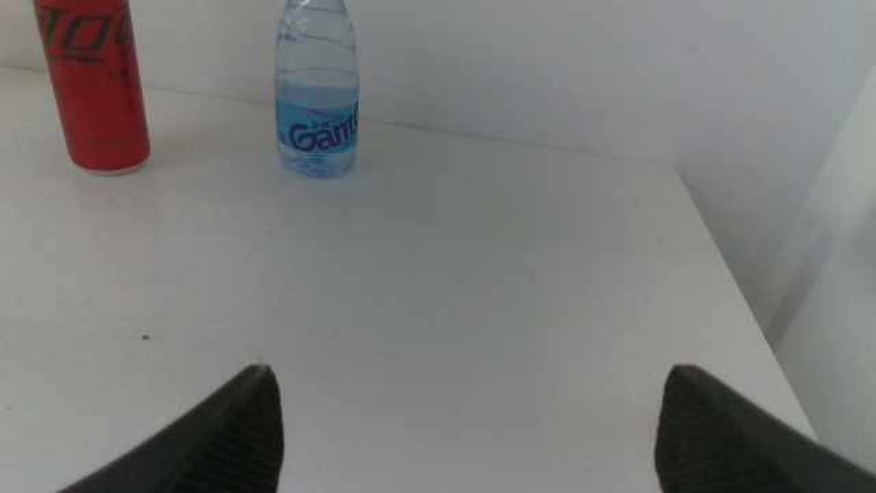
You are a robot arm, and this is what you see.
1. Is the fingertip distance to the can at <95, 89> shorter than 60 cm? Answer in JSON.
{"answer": true}
